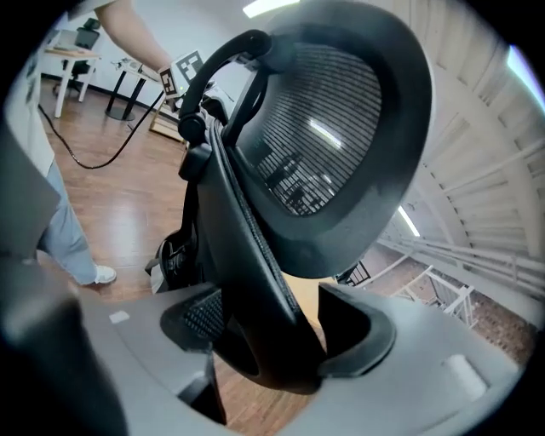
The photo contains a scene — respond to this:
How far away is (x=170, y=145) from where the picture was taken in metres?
1.58

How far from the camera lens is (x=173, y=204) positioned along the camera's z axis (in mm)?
1215

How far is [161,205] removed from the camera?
1077 millimetres

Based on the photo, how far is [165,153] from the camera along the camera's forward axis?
1.42 metres
